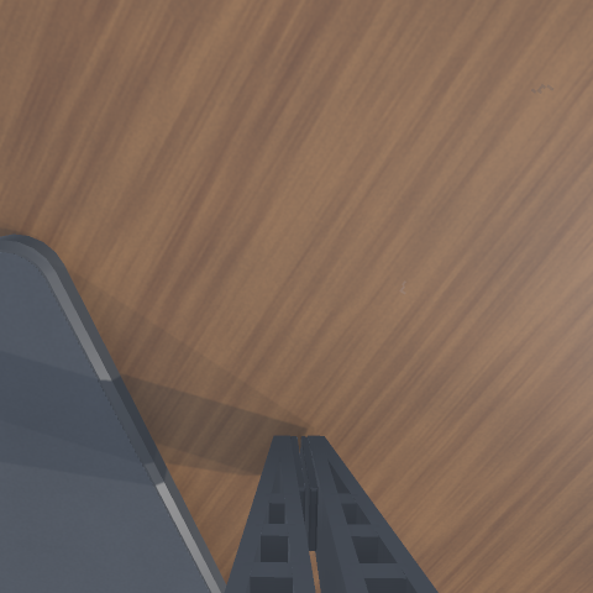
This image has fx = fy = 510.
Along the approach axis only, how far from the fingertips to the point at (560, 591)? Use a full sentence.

In the pointing direction, the distance still to close between the jaws and the point at (560, 591) is 0.3 inches.

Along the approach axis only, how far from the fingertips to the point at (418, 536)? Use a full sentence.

In the pointing direction, the distance still to close between the jaws and the point at (418, 536) is 0.2 inches.

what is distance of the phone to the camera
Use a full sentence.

The depth of the phone is 4.5 inches.

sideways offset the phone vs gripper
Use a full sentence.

The side offset from the fingertips to the phone works out to 2.5 inches to the left.

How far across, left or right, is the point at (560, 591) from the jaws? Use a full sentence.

The side-to-side move that centers the gripper on the point at (560, 591) is 2.8 inches to the right.

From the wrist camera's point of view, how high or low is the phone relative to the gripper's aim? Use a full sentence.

Viewed through the wrist-mounted camera, the phone is displaced vertically from the gripper's boresight by 0.4 inches up.

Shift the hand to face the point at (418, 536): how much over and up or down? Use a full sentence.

Centering the claw on the point at (418, 536) means moving it 1.3 inches to the right and 1.0 inches down.

